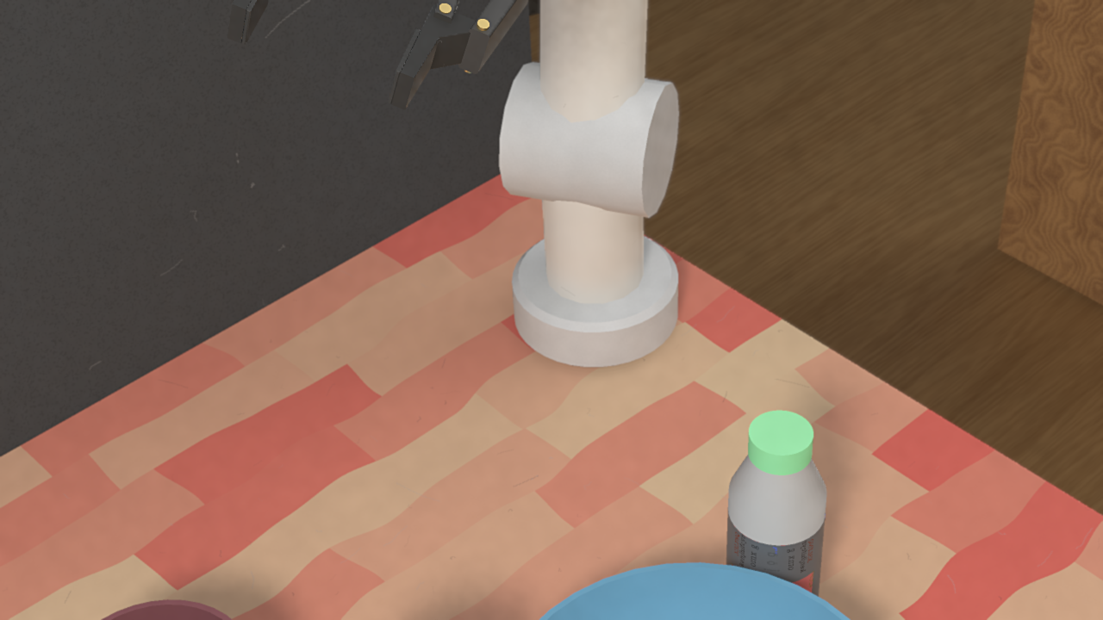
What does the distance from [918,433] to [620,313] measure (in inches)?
7.19

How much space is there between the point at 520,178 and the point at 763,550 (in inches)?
10.44

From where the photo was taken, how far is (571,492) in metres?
1.006

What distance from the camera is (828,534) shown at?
97.5cm

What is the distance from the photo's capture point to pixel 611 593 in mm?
875

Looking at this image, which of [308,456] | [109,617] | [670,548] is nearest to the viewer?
[109,617]

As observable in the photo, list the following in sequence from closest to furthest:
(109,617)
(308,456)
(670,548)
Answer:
(109,617), (670,548), (308,456)

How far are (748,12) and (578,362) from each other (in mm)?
2194

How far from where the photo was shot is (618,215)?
1.036 metres

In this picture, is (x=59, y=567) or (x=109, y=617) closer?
(x=109, y=617)

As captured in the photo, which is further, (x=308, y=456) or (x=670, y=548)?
(x=308, y=456)

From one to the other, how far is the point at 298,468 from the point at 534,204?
272 millimetres

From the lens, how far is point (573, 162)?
3.281 ft

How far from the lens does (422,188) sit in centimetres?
118.7

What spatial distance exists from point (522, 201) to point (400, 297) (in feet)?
0.399

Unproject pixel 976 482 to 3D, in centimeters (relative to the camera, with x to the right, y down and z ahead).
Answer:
(23.2, 9.4, 100.0)

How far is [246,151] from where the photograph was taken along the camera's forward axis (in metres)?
1.066

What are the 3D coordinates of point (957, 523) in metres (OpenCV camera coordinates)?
(0.217, 0.114, 0.978)

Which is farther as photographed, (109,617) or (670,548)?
(670,548)

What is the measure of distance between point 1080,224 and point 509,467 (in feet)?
5.490

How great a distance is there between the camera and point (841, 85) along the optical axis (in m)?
2.992

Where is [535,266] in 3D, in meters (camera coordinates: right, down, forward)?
(-0.010, -0.026, 1.102)

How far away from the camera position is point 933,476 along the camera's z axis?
100.4 cm
